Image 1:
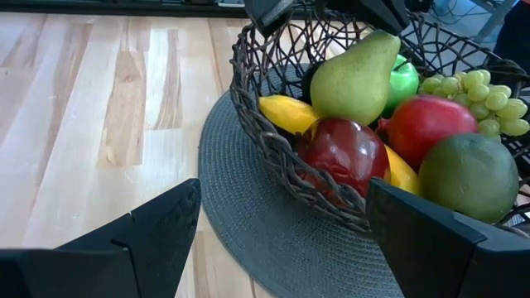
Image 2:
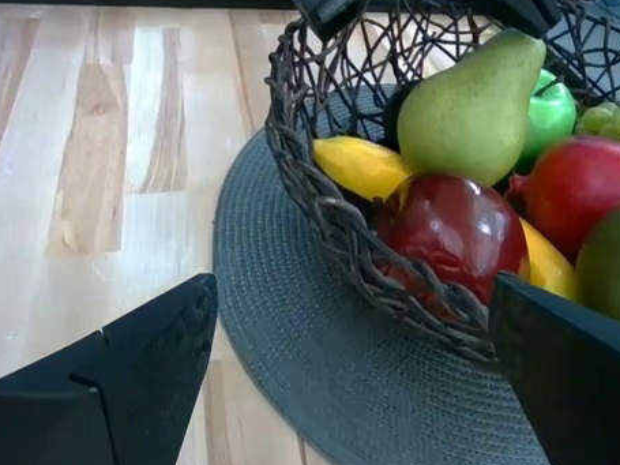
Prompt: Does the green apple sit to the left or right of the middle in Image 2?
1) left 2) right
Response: 2

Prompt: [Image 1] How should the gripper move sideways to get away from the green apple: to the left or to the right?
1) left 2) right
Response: 1

